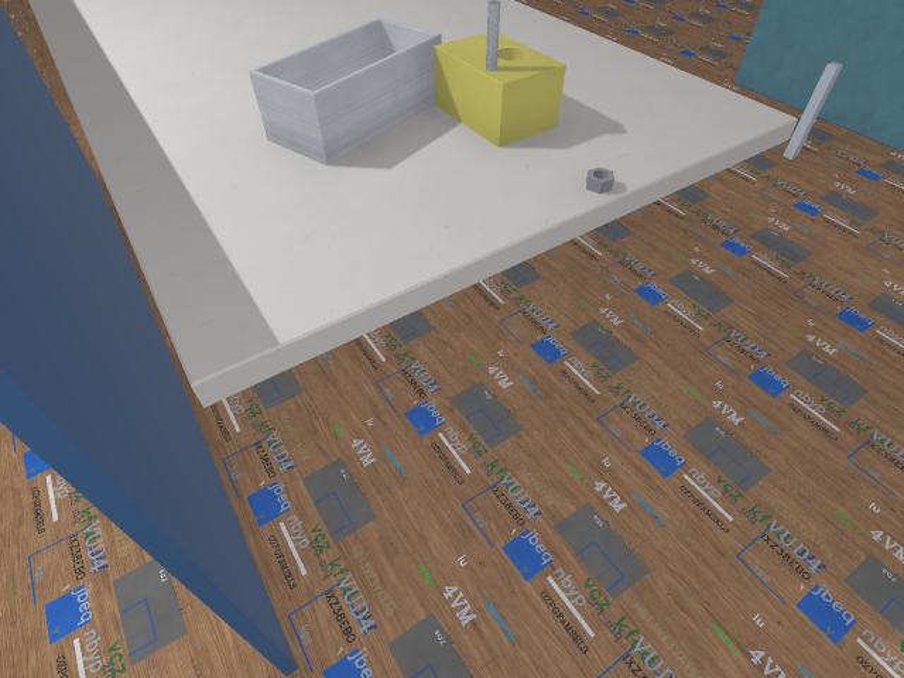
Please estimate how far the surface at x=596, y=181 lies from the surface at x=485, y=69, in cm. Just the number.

18.0

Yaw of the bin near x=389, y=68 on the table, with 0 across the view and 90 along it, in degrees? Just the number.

53

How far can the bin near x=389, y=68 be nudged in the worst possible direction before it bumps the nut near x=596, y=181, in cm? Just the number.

24.4

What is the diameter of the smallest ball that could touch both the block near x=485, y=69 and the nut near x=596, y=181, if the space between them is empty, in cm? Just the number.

10.9

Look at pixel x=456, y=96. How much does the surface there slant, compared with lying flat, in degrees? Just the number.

90

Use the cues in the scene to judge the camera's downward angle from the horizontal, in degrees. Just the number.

48

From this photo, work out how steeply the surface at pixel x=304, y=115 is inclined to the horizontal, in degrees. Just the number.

90

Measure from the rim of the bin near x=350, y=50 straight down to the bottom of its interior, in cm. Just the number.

7.4

